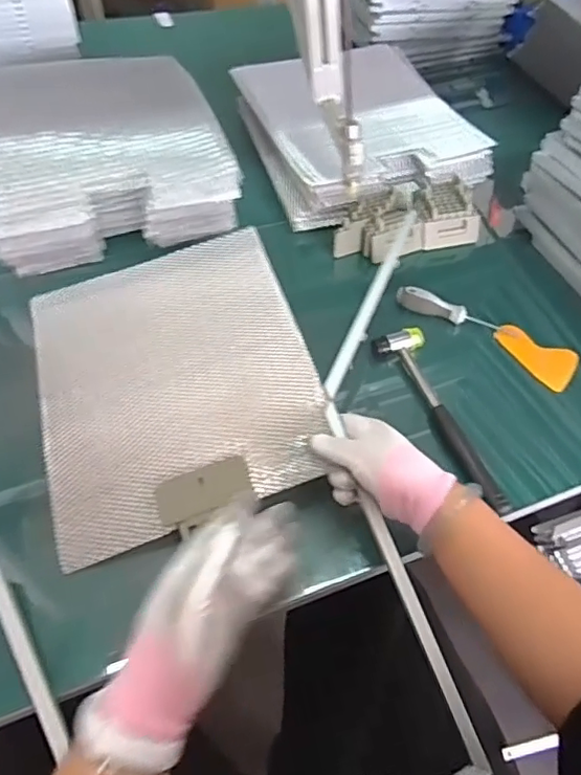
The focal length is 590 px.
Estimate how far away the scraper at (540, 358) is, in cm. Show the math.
Opposite edges: (493, 335), (574, 375)
True size ≈ 11.2 cm
Size in the image = √((574 - 493)² + (375 - 335)²) = 90 px
Distance = focal length × true size / size in the image = 590 × 11.2 / 90 = 73.4 cm
